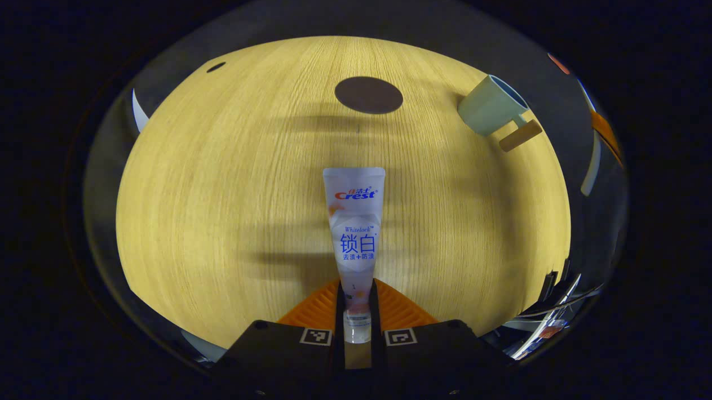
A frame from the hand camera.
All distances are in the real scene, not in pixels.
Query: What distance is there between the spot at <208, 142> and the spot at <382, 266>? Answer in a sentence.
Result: The distance is about 0.296 m.
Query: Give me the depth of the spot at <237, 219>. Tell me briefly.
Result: Around 0.169 m.
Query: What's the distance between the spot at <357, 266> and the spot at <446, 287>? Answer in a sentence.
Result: The distance is about 0.153 m.
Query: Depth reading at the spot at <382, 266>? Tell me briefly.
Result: Around 0.177 m.
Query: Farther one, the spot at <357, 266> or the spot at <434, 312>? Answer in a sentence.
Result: The spot at <434, 312> is the farther one.
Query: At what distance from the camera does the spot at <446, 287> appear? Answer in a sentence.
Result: That's 0.178 m.
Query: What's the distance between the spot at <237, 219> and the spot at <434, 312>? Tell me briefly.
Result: About 0.269 m, straight-line.
